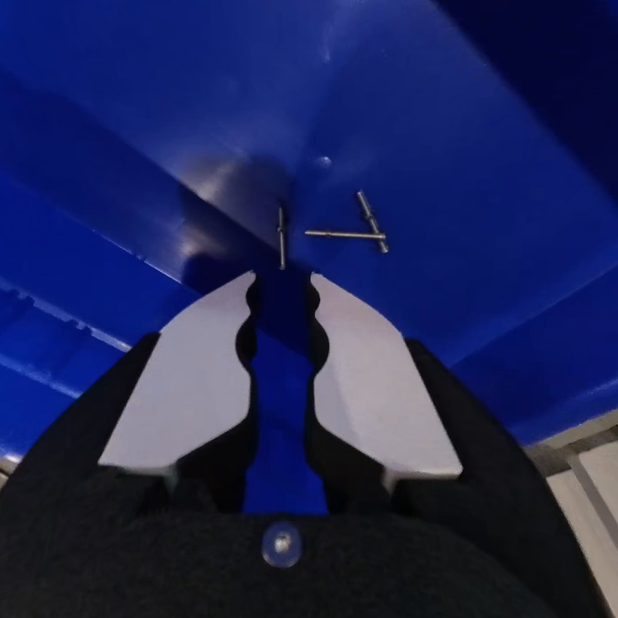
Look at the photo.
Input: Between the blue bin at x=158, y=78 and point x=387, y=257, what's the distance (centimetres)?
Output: 12.1
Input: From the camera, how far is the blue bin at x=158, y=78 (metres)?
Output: 0.127
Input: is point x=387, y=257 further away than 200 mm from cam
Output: no
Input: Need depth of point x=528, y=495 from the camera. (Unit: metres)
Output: 0.063
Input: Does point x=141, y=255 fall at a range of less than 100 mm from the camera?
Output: no
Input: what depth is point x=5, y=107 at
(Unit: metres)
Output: 0.133
